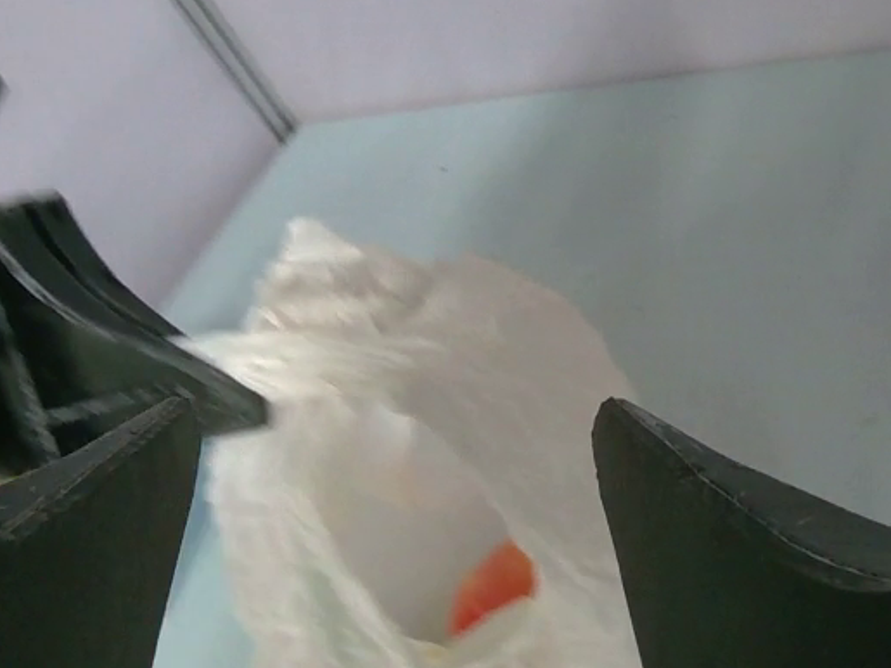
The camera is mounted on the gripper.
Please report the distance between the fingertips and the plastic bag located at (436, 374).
0.106 metres
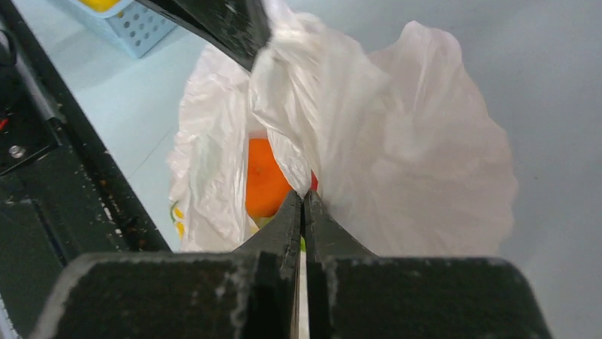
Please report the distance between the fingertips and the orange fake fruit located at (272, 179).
0.021 metres
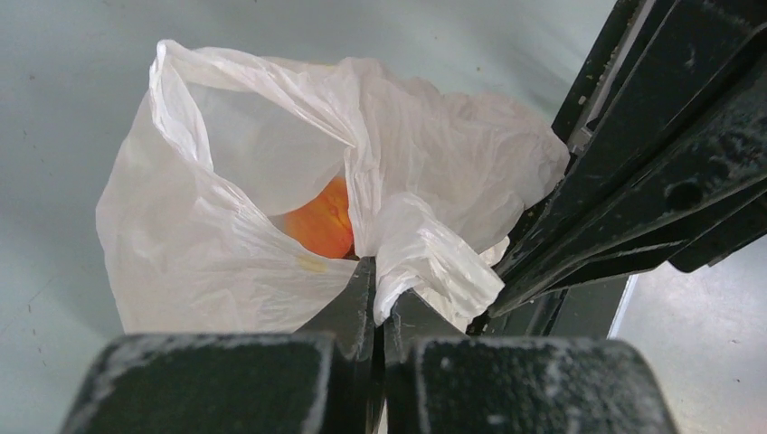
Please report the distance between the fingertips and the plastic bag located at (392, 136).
0.069 metres
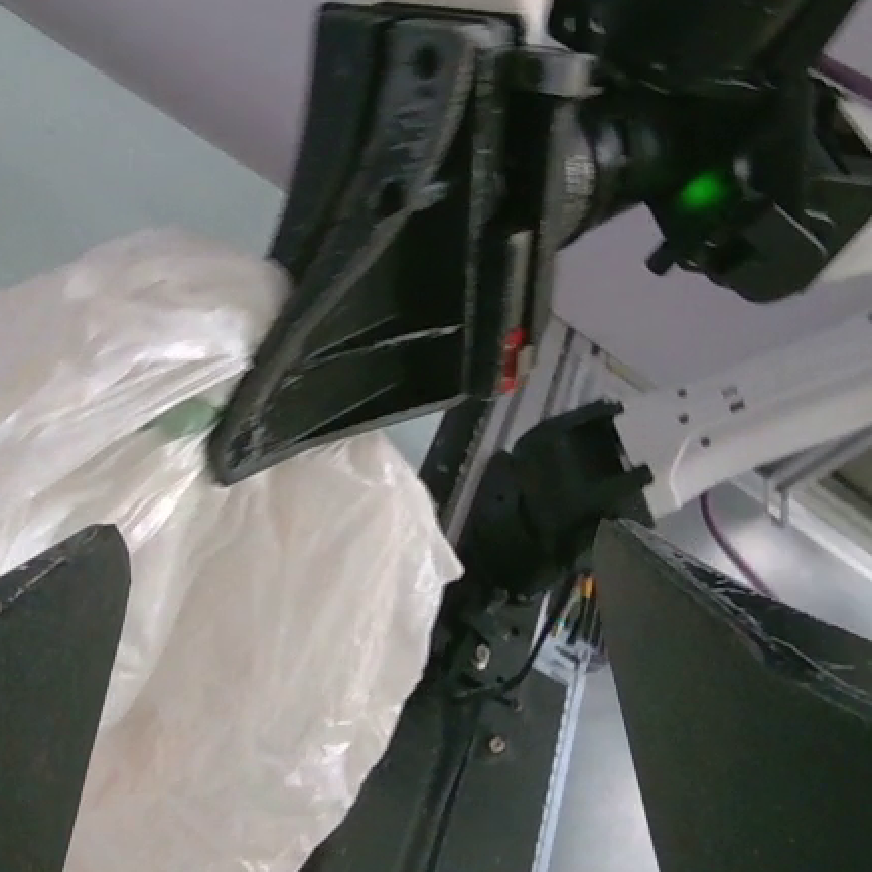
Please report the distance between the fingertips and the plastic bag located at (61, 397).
0.076 metres
